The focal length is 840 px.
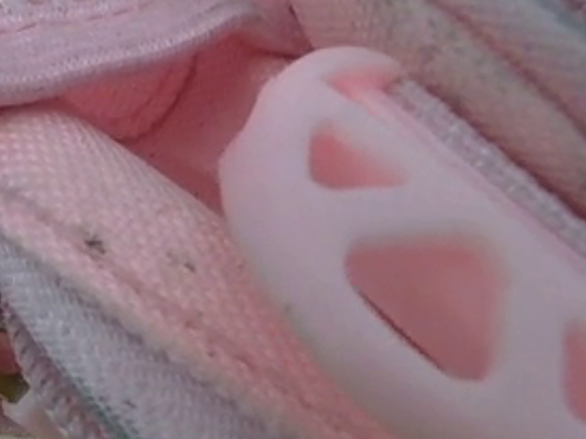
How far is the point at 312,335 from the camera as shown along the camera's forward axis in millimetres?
53

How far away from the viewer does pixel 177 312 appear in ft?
0.17

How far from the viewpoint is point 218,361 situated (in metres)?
0.05

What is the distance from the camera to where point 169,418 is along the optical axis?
52mm

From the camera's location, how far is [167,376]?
0.170 feet

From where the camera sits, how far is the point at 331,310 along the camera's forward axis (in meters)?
0.05

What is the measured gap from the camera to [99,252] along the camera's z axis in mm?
53

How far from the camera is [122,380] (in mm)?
53

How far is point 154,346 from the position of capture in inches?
2.03
